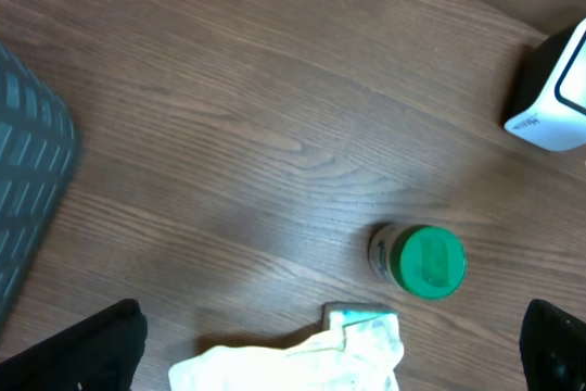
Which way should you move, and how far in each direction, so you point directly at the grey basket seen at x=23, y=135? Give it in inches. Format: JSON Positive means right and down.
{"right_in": -7.4, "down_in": -0.4}

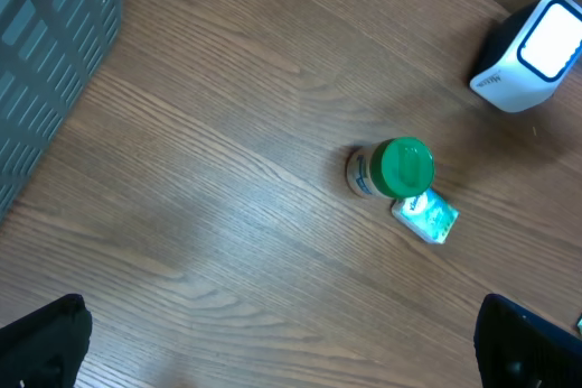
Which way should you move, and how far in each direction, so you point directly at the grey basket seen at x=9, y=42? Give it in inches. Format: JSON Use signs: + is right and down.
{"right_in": -5.3, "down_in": -2.3}

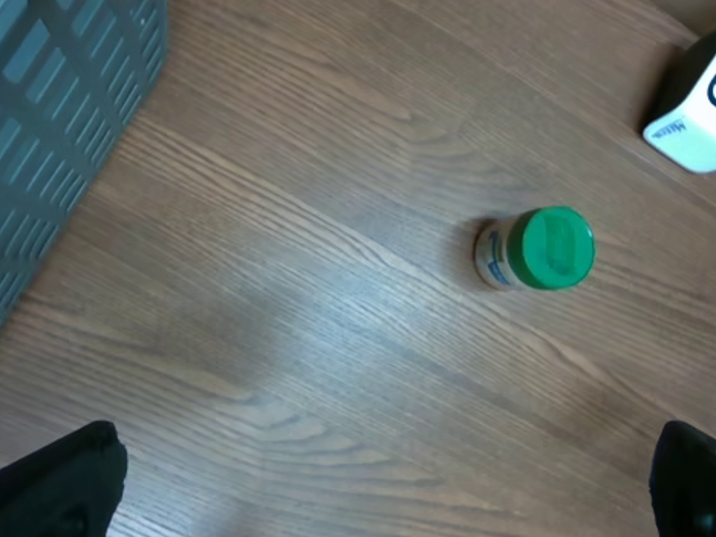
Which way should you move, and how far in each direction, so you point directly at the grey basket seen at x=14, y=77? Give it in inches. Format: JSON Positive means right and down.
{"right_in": -5.3, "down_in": -2.3}

